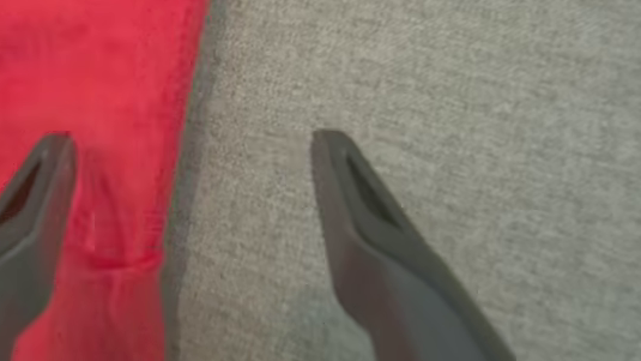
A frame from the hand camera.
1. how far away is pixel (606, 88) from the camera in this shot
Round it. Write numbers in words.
Five inches
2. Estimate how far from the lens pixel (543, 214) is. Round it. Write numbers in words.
Five inches
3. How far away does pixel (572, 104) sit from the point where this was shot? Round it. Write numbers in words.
Five inches
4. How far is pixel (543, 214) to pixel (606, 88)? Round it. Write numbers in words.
One inch
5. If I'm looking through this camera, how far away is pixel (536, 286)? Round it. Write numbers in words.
Five inches
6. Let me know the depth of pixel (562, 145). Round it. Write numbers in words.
Five inches
